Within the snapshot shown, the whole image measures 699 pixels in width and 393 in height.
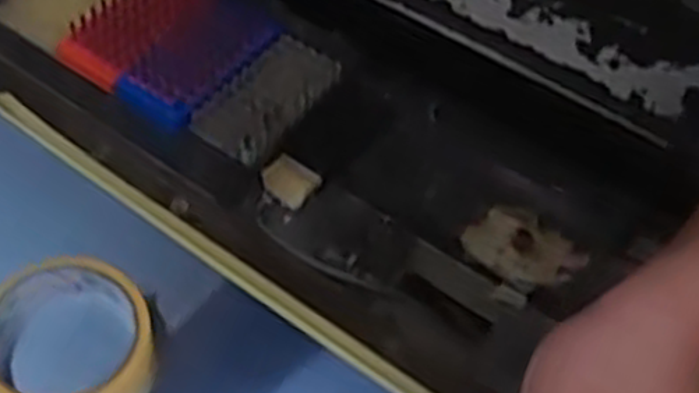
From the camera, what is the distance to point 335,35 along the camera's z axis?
0.670 metres

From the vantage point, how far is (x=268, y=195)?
614 mm

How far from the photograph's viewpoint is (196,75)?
0.627 meters

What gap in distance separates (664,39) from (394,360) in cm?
26.4

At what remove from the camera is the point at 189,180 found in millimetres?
590

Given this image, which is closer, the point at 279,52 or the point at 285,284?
the point at 285,284

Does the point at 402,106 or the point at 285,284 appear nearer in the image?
the point at 285,284

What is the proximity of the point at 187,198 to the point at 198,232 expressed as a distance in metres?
0.025

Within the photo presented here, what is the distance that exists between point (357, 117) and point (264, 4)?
4.22 inches

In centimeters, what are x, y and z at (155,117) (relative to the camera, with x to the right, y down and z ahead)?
(-12.3, -5.0, 61.1)

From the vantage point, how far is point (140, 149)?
23.69 inches

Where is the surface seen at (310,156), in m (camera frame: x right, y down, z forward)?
(-0.025, -0.026, 0.631)

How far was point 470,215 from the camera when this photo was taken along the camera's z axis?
0.611m

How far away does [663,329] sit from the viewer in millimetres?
420

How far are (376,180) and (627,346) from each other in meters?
0.236

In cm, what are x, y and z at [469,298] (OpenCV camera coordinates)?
(6.9, 6.0, 59.2)

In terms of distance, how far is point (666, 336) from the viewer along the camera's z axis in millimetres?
419

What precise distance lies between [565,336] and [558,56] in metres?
0.232

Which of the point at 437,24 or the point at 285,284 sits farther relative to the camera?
the point at 437,24

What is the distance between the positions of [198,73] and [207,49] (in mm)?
22

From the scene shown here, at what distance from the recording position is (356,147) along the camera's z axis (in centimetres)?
63.9
